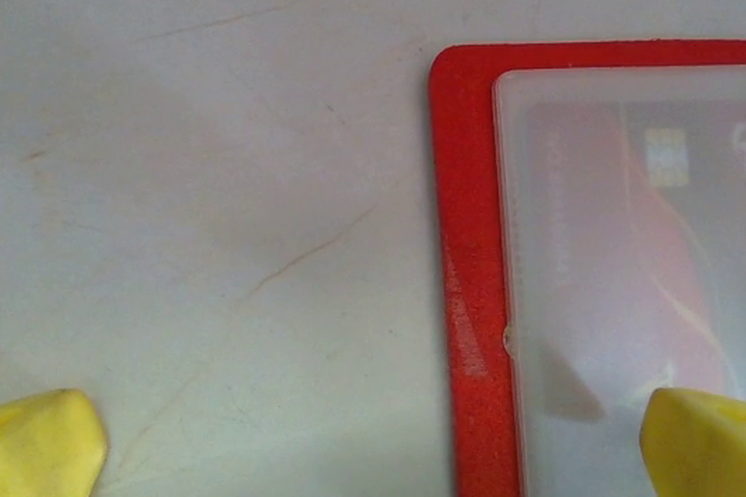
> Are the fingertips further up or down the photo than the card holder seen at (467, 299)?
down
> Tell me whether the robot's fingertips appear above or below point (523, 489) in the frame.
above
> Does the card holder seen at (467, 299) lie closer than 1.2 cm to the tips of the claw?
no
